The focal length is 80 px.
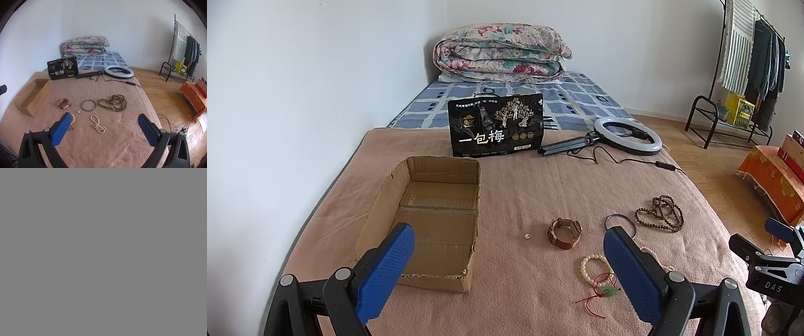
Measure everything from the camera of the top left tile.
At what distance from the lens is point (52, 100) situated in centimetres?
36.3

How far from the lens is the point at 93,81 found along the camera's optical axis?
1.759ft

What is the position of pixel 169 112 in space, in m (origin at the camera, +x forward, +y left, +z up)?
(0.712, -0.806, -0.284)

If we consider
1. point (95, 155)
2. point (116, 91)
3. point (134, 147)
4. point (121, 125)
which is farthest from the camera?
point (116, 91)

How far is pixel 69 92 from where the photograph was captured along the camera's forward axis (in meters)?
0.43

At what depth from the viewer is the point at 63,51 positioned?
1035 millimetres

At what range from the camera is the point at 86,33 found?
130.5cm

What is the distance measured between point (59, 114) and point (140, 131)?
348 mm

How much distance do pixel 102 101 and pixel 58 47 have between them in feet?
3.88

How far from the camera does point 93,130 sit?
0.27m

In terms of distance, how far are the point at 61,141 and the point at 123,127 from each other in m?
0.24

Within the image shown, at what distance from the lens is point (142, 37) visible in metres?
1.31

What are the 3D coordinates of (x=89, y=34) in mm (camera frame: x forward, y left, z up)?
(1323, 306, 1123)

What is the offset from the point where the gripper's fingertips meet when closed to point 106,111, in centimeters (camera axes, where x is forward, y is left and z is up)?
(21.3, -1.1, -5.8)

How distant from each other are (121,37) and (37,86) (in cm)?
163.5

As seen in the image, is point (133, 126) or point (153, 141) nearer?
point (153, 141)

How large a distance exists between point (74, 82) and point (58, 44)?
94.8cm

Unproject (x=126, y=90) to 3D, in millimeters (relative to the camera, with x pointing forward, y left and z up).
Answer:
(472, -132, -2)

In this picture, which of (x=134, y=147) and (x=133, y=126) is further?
(x=133, y=126)

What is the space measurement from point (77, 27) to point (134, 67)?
1560mm

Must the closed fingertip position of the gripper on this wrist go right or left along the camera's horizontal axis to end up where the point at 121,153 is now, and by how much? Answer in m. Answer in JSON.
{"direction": "right", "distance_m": 0.055}

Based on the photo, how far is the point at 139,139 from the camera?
0.768ft

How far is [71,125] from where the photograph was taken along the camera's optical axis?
27.0 centimetres

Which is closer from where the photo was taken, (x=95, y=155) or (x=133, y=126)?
(x=95, y=155)

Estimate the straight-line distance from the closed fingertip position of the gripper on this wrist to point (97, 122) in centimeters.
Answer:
19.1

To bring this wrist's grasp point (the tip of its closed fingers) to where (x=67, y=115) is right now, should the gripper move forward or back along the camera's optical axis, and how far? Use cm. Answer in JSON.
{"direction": "back", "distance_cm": 3.4}

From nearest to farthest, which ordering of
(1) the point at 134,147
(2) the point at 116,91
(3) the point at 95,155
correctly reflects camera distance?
(3) the point at 95,155 < (1) the point at 134,147 < (2) the point at 116,91
